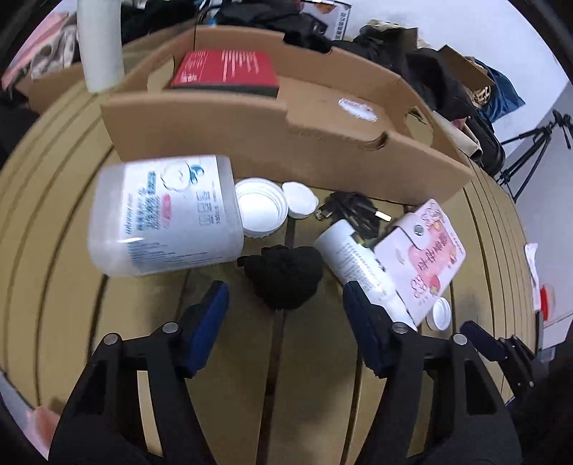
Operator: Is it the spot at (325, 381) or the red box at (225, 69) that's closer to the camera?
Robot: the spot at (325, 381)
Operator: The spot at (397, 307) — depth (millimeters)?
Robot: 123 millimetres
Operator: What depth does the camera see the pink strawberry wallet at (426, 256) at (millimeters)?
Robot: 151 millimetres
